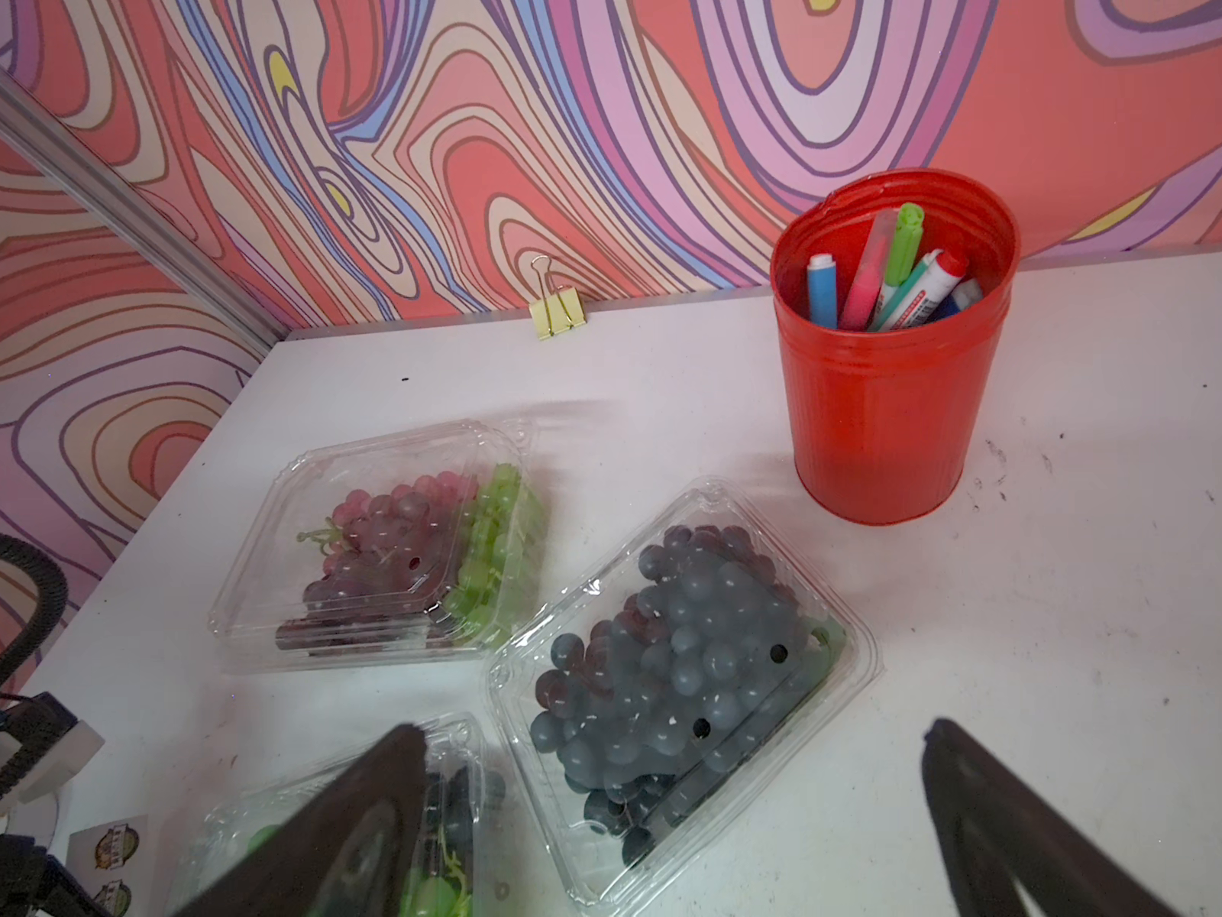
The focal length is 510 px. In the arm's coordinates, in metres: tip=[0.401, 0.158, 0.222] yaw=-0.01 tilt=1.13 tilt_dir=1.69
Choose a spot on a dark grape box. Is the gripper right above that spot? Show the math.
Dark grape box: pixel (683, 666)
Going straight down, the gripper lands at: (786, 830)
Error right in the picture ≈ -0.036 m
Error up in the picture ≈ 0.058 m
Picture right, in the arm's axes = (cos(yaw), sin(yaw)) = (cos(-0.01), sin(-0.01)) = (1.000, -0.010)
Picture up, in the arm's axes = (-sin(yaw), cos(yaw)) = (0.010, 1.000)
Move = error right × picture right + error up × picture up = -0.036 × (1.000, -0.010) + 0.058 × (0.010, 1.000) = (-0.035, 0.058) m
Goal = tip + move = (0.401, 0.158) + (-0.035, 0.058) = (0.366, 0.216) m
Length of the move = √((-0.035)² + 0.058²) = 0.068 m
Lined up (within 0.02 m)? 0.068 ≥ 0.02, so no
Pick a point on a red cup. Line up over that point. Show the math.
Red cup: pixel (882, 393)
Going straight down, the gripper lands at: (786, 830)
Error right in the picture ≈ 0.073 m
Error up in the picture ≈ 0.148 m
Picture right, in the arm's axes = (cos(yaw), sin(yaw)) = (cos(-0.01), sin(-0.01)) = (1.000, -0.010)
Picture up, in the arm's axes = (-sin(yaw), cos(yaw)) = (0.010, 1.000)
Move = error right × picture right + error up × picture up = 0.073 × (1.000, -0.010) + 0.148 × (0.010, 1.000) = (0.074, 0.147) m
Goal = tip + move = (0.401, 0.158) + (0.074, 0.147) = (0.475, 0.305) m
Length of the move = √(0.074² + 0.147²) = 0.165 m
Lined up to begin with (within 0.02 m)? 0.165 ≥ 0.02, so no
